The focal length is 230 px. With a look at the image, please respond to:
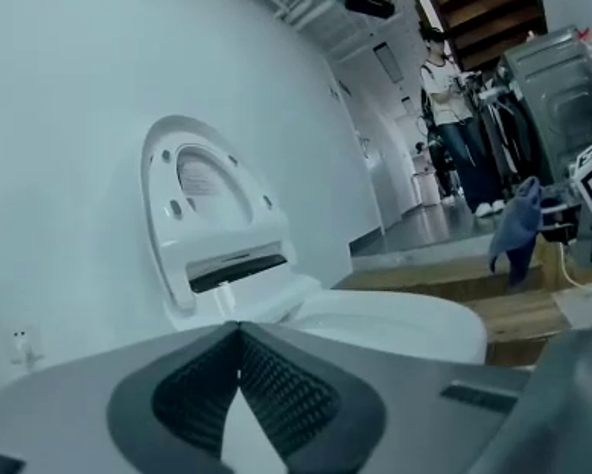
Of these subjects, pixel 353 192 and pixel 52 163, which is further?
pixel 353 192

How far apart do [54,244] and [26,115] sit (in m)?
0.360

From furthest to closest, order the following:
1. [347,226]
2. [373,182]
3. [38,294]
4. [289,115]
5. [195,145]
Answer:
[373,182], [347,226], [289,115], [195,145], [38,294]

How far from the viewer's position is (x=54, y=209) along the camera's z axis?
0.343 metres

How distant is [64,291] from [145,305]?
20.6cm

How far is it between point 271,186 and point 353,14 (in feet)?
8.555

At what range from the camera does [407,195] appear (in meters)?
4.127

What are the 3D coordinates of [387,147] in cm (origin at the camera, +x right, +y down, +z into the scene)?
(155.3, -142.6, 366.5)

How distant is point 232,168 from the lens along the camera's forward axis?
0.662 m

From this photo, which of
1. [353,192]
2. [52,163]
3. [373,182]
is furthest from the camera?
[373,182]

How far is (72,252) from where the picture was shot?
373 millimetres

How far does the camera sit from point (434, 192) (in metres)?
5.108

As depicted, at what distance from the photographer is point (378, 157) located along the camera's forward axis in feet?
9.489

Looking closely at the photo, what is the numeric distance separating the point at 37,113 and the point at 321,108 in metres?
1.860

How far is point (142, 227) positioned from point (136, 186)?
0.400ft

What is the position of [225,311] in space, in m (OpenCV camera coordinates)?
(-0.136, 0.155, 0.447)

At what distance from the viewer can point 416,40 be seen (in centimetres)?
251.8

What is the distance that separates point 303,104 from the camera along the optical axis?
1.501m

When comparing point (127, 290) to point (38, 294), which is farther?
point (127, 290)

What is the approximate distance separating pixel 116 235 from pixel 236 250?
1.045 ft

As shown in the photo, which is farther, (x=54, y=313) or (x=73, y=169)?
(x=73, y=169)

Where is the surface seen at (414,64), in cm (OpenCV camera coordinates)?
(208.5, -264.9, 311.1)

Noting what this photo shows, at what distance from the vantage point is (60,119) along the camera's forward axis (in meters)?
0.348
